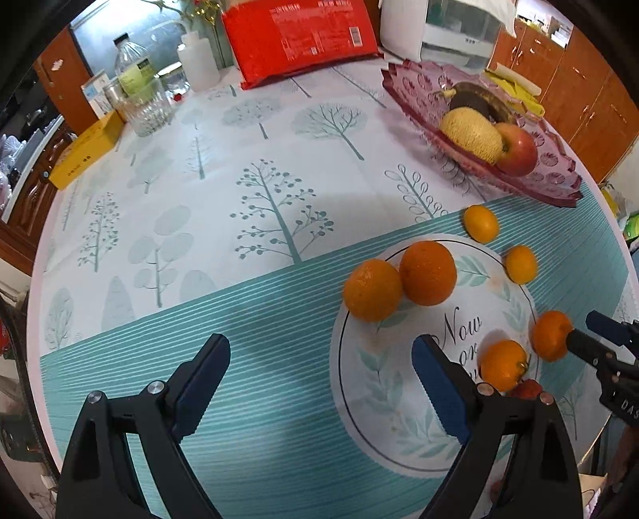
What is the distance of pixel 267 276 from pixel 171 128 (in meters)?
0.310

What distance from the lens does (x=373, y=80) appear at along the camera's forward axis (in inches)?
12.28

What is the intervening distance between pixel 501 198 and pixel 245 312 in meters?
0.290

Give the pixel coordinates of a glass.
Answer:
(145, 107)

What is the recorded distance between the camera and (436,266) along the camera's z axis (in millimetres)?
145

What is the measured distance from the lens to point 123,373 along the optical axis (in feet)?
0.513

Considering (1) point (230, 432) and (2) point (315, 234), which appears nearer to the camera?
(1) point (230, 432)

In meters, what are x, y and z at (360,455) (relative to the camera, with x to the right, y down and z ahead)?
(0.030, 0.130, 0.135)

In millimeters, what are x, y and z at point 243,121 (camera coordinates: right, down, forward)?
(-97, -196, 270)

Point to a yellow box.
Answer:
[86,149]

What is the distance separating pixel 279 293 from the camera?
18.2 centimetres

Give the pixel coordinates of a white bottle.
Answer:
(197,60)

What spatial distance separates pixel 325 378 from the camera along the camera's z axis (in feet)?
0.520

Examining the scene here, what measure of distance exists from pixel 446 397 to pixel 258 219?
19.1cm

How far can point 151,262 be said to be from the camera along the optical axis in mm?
197

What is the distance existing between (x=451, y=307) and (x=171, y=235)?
0.849ft

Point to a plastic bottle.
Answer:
(134, 66)

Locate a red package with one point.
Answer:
(299, 36)

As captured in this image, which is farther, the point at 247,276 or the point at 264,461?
the point at 247,276

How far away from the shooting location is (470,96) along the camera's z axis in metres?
0.213

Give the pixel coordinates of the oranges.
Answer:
[427, 272]

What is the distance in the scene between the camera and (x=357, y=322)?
0.173 metres

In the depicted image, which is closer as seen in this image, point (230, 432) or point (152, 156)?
point (230, 432)
